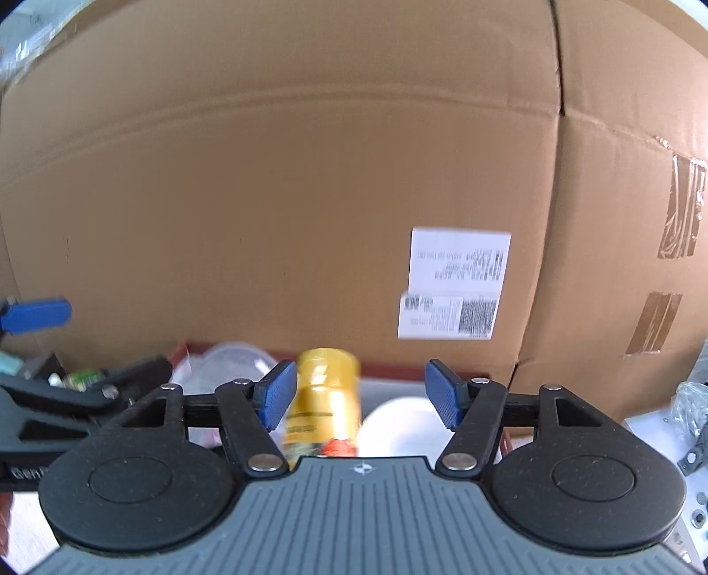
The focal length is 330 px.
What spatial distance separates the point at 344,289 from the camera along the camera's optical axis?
254 mm

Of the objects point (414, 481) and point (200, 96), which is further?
point (200, 96)

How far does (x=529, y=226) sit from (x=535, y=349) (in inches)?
4.52

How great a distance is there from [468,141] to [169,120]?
0.748 feet

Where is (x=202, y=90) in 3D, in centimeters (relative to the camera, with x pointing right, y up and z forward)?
(-12.2, 15.4, 19.2)

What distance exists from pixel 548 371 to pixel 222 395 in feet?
0.967

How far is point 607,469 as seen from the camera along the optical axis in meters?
0.047

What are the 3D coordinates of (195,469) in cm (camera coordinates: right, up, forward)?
(-3.4, -3.5, 5.3)

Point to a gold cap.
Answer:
(328, 367)

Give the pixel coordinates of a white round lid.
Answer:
[398, 425]

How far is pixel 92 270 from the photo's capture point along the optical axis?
0.264 meters

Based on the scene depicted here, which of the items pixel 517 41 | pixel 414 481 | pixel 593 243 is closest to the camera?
pixel 414 481

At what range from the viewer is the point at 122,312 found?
0.925 feet

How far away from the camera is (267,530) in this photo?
0.138 feet

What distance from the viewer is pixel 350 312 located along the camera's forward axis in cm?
26.2

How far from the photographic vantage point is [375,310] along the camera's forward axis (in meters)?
0.260

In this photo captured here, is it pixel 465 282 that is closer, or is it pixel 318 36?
pixel 318 36

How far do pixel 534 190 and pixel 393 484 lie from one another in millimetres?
221

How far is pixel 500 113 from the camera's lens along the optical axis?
7.26 inches
